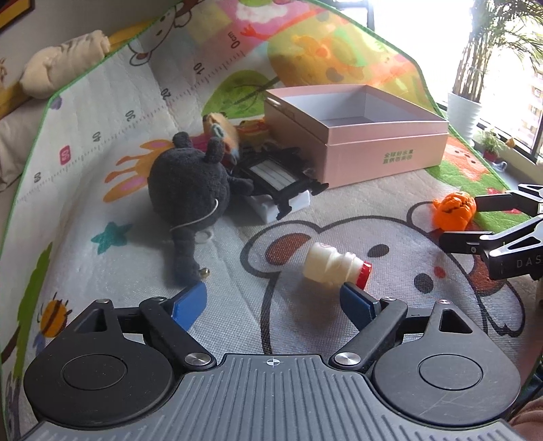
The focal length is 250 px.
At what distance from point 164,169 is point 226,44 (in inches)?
17.50

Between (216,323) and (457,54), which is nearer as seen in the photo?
(216,323)

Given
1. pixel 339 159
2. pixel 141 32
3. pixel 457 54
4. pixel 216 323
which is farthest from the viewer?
pixel 457 54

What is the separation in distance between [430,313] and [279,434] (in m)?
0.073

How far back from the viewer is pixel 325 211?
0.236m

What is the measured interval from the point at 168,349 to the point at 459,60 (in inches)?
87.30

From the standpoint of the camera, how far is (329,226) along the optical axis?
0.220 m

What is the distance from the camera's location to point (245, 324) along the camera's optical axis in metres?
0.152

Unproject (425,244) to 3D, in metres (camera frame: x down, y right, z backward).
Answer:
(0.018, 0.136, -0.195)

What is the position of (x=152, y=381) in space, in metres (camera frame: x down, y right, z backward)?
(0.038, -0.029, -0.048)

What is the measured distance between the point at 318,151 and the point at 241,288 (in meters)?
0.151

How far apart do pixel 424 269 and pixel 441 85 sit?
2.635m

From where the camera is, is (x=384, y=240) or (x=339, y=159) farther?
(x=339, y=159)

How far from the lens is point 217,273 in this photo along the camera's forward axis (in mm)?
187

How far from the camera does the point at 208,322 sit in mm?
154

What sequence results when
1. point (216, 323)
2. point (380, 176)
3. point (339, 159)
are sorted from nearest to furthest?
point (216, 323), point (339, 159), point (380, 176)

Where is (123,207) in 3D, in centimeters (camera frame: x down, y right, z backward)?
(-1.9, -16.5, -24.7)

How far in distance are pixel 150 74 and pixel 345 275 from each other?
648 mm

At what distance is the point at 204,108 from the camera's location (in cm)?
49.0

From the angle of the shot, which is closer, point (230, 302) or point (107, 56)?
point (230, 302)

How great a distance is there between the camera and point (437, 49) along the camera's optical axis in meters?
1.616

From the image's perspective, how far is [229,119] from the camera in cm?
45.6

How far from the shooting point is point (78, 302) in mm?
157
